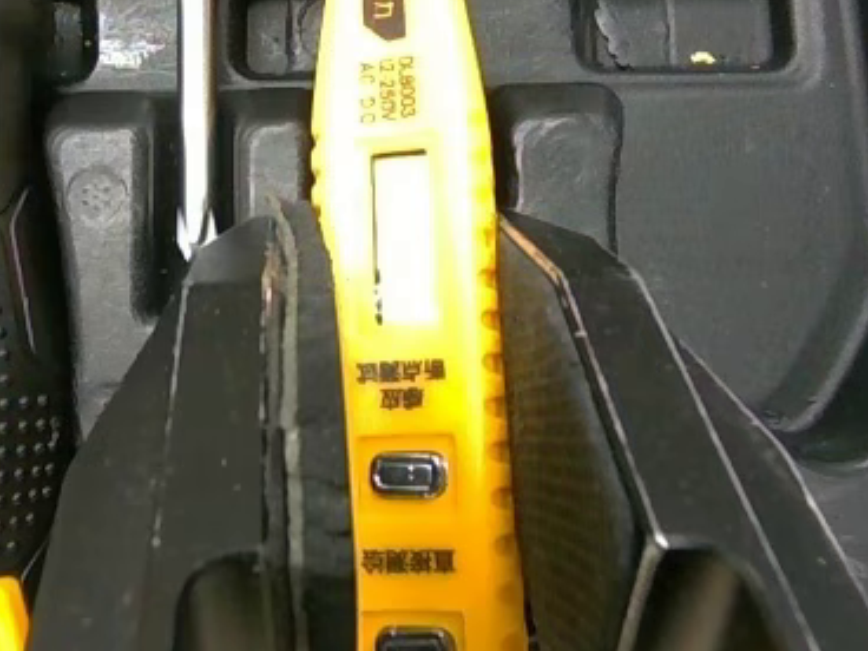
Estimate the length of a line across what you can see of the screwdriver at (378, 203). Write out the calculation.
Real size ≈ 1.8 cm
Edge pixels: (317, 208), (491, 195)
Apparent size = √((491 − 317)² + (208 − 195)²) = 174 px
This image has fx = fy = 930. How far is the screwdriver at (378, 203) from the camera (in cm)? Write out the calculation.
Distance from the camera = focal length × real size / apparent size = 930 × 1.8 / 174 = 9.6 cm
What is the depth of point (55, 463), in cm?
10.0
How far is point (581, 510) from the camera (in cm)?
6.6
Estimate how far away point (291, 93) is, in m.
0.112
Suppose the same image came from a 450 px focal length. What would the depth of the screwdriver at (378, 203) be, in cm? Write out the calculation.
Distance from the camera = focal length × real size / apparent size = 450 × 1.8 / 174 = 4.7 cm
